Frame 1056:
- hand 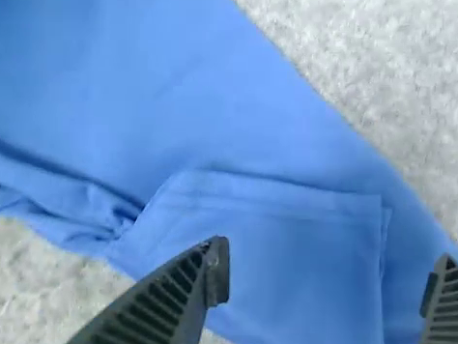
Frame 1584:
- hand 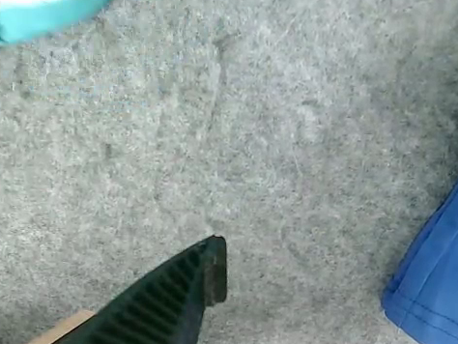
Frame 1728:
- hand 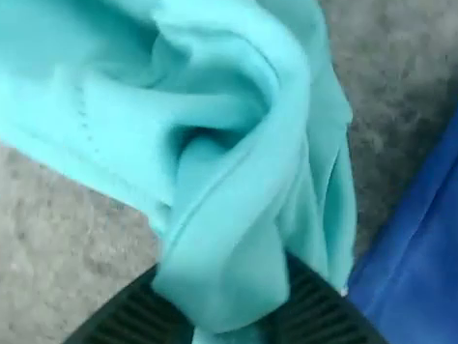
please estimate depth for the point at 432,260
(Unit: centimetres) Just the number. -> 15.1
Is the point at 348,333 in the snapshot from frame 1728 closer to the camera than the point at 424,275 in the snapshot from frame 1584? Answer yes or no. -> Yes.
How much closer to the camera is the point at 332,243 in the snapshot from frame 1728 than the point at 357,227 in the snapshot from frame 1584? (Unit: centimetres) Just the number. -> 9.0
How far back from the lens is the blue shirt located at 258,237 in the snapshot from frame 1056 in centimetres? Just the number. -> 19.9
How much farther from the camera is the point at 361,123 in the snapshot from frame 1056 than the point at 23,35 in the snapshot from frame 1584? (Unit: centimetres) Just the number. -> 3.0
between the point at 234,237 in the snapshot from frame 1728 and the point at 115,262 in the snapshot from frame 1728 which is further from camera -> point at 115,262 in the snapshot from frame 1728
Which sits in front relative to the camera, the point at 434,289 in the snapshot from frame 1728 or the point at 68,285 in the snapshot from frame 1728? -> point at 434,289 in the snapshot from frame 1728
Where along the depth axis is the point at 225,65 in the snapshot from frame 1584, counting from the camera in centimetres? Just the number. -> 20.3
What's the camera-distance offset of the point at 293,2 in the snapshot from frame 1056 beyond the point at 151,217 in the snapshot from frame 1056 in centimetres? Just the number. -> 3.1
